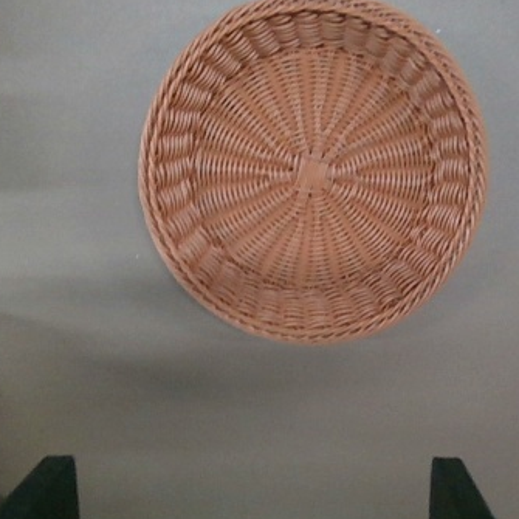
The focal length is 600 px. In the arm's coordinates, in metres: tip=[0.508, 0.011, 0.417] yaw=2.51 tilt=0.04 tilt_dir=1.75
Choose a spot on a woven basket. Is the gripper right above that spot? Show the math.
Woven basket: at (315, 164)
Going straight down, the gripper lands at: (273, 246)
Error right in the picture ≈ 0.039 m
Error up in the picture ≈ 0.074 m
Picture right, in the arm's axes = (cos(yaw), sin(yaw)) = (cos(2.51), sin(2.51)) = (-0.807, 0.590)
Picture up, in the arm's axes = (-sin(yaw), cos(yaw)) = (-0.590, -0.807)
Move = error right · picture right + error up · picture up = 0.039 · (-0.807, 0.590) + 0.074 · (-0.590, -0.807) = (-0.075, -0.037) m
Goal = tip + move = (0.508, 0.011) + (-0.075, -0.037) = (0.433, -0.026) m
Distance to move = √((-0.075)² + (-0.037)²) = 0.084 m
Lined up (within 0.02 m)? 0.084 ≥ 0.02, so no
